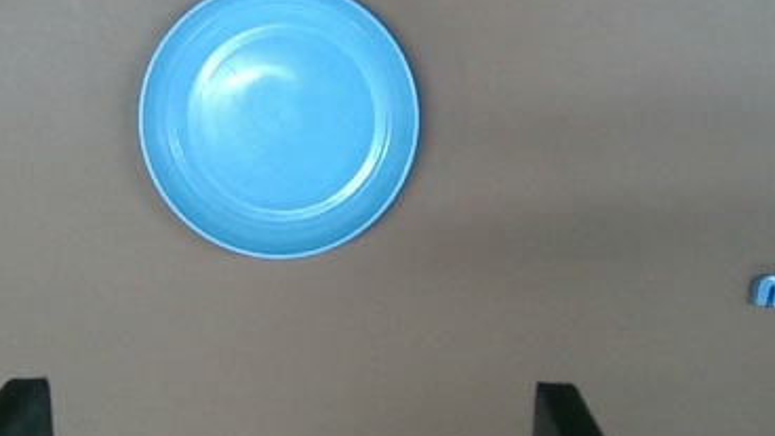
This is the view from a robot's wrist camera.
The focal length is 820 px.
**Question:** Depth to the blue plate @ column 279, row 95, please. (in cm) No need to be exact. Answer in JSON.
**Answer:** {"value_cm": 60}

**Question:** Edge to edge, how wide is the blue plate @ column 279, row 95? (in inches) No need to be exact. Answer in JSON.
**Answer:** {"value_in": 8}

